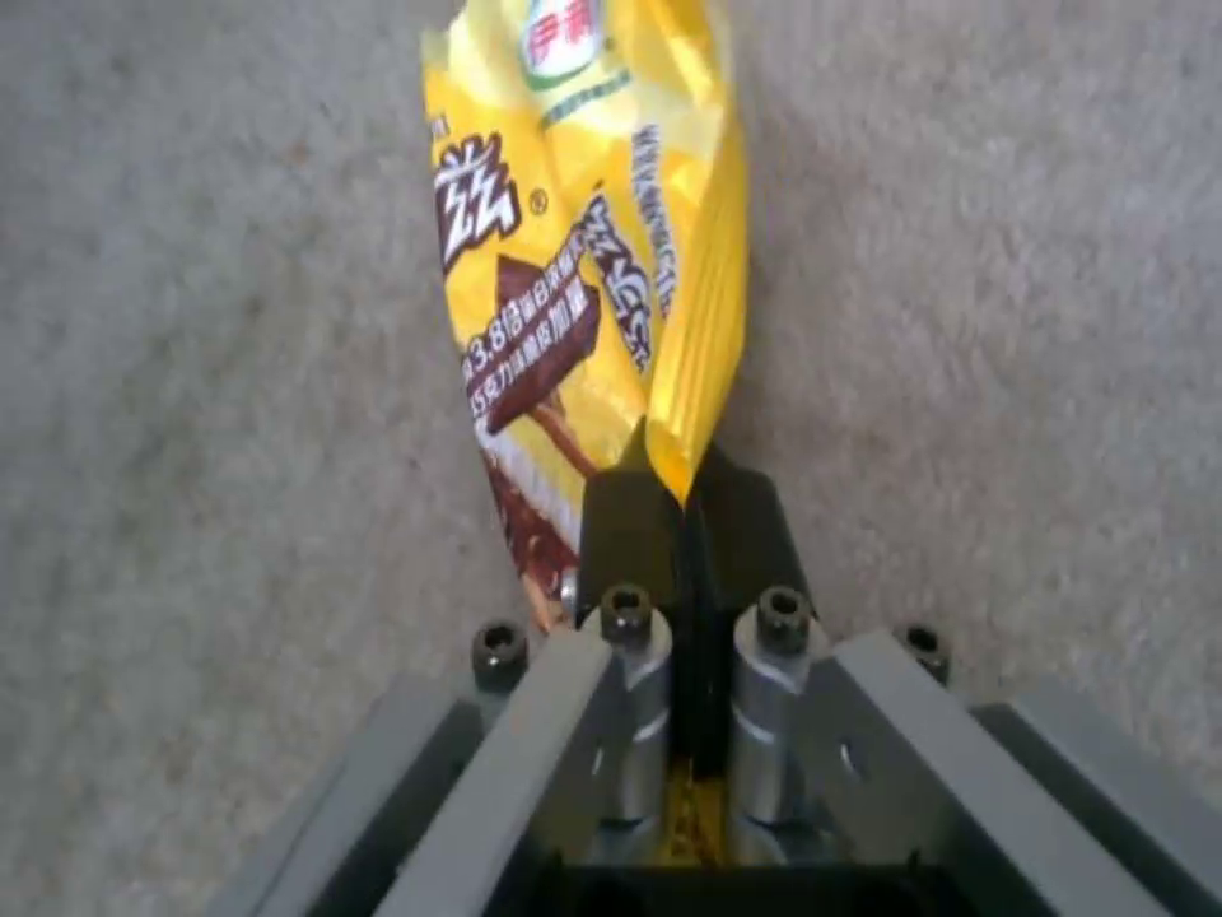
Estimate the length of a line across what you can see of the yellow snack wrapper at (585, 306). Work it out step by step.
Physical span ~ 5.9 cm
Endpoints: (451, 320), (745, 290)
Apparent span = sqrt((745 - 451)**2 + (320 - 290)**2) = 296 px
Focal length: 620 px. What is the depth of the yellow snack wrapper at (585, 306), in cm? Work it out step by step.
Depth = focal length * physical span / apparent span = 620 * 5.9 / 296 = 12.4 cm
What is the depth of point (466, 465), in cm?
13.4
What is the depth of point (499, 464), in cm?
12.6
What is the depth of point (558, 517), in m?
0.122
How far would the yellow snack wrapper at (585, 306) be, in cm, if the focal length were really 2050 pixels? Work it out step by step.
Depth = focal length * physical span / apparent span = 2050 * 5.9 / 296 = 40.9 cm
